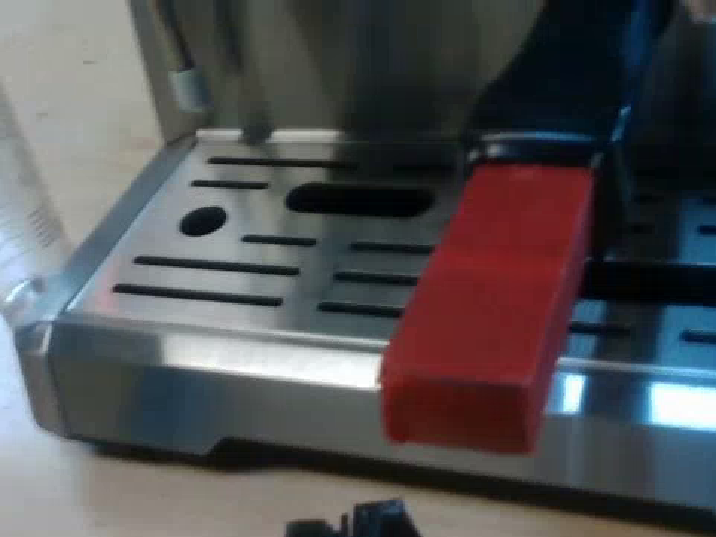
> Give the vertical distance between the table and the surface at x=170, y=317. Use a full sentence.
Relative to the table, the height of the surface at x=170, y=317 is 2.2 in.
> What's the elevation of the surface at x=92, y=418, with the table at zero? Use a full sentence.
Relative to the table, the height of the surface at x=92, y=418 is 1.0 in.
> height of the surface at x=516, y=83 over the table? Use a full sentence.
Measured up from the table, the surface at x=516, y=83 is at 6.5 in.
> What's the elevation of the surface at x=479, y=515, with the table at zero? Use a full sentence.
The surface at x=479, y=515 is 0.0 in above the table.
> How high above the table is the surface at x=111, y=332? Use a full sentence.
Measured up from the table, the surface at x=111, y=332 is at 2.2 in.
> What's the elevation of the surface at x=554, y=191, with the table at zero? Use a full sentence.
The surface at x=554, y=191 is 6.2 in above the table.
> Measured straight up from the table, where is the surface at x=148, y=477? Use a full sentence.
The surface at x=148, y=477 is 0.0 in above the table.
